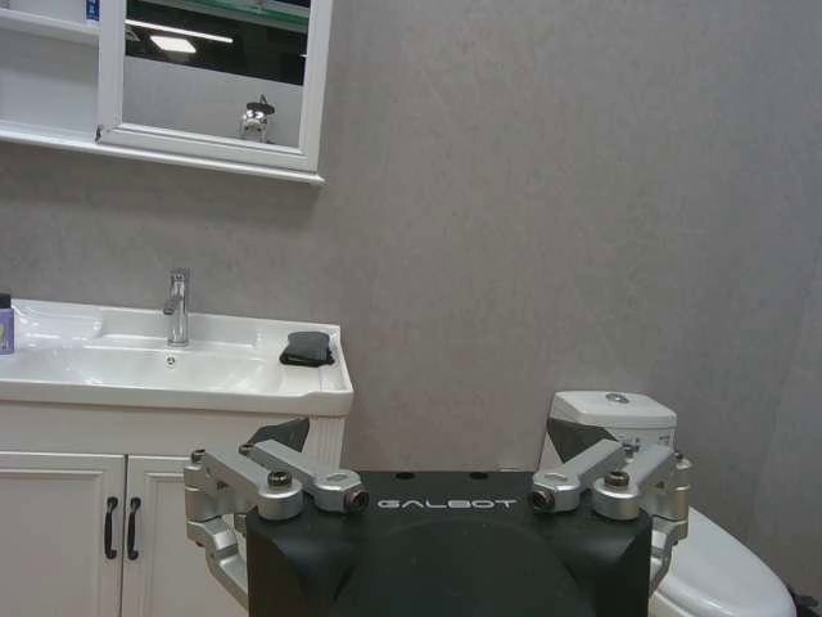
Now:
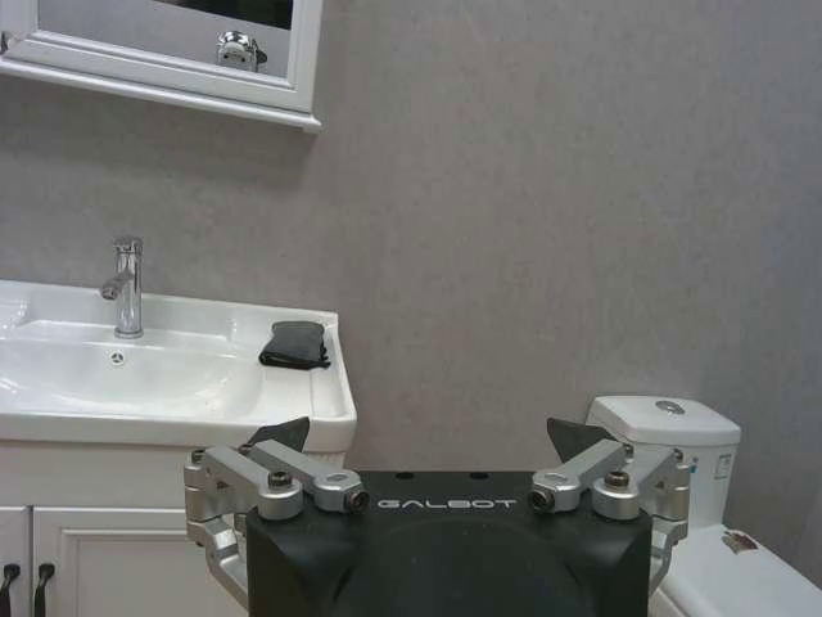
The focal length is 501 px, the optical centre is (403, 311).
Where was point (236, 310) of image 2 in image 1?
[260, 324]
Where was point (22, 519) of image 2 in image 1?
[121, 464]
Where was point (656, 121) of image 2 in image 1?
[591, 167]
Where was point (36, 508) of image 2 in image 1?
[130, 456]
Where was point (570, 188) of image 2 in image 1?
[524, 221]
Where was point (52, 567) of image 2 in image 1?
[139, 500]
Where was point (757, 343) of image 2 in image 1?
[693, 345]
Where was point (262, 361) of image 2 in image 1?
[282, 361]
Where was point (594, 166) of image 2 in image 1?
[542, 203]
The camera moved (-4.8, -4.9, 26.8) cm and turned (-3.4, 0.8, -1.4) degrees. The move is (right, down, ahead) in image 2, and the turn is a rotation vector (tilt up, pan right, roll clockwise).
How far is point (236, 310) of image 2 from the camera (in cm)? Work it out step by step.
Match in image 1: (260, 324)
Lens distortion: small
Without the rotation = (260, 324) rotated by (3.4, -0.8, 1.4) degrees = (252, 291)
Disparity in y = 291 − 310 = -19 px
Pixels from centre = 291 − 311 = -20 px
Depth = (focal length × move down − pixels from centre × move ahead) / disparity = (501 × (-4.9) − (-20) × 26.8) / (-19) = (-2454.9 − (-536)) / (-19) = -1918.9 / (-19) = 101.0 cm
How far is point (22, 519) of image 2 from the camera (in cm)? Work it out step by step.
Match in image 1: (121, 464)
Lens distortion: small
Without the rotation = (121, 464) rotated by (3.4, -0.8, 1.4) degrees = (113, 426)
Disparity in y = 426 − 519 = -93 px
Pixels from centre = 426 − 311 = 115 px
Depth = (focal length × move down − pixels from centre × move ahead) / disparity = (501 × (-4.9) − 115 × 26.8) / (-93) = (-2454.9 − 3082) / (-93) = -5536.9 / (-93) = 59.5 cm
